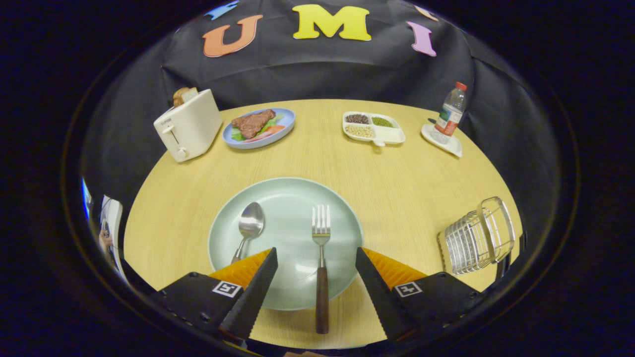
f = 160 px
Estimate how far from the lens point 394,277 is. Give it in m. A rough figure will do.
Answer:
0.08 meters
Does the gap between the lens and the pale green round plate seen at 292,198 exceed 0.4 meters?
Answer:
No
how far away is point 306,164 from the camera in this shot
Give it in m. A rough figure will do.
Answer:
0.30 meters
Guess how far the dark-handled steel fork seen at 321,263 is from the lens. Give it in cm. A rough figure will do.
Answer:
17 centimeters
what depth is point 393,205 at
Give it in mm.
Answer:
239 millimeters
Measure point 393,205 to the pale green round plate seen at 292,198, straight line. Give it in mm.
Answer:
161 millimeters
